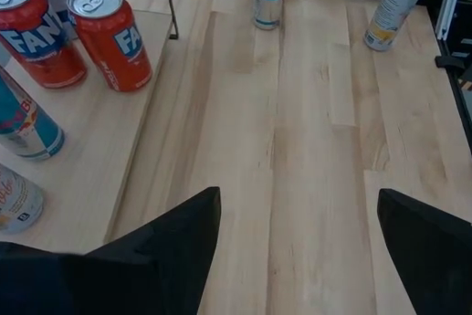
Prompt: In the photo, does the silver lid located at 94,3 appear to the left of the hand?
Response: yes

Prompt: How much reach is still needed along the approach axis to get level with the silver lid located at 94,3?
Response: 26.2 cm forward.

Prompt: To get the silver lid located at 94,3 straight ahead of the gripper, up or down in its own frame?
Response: Up.

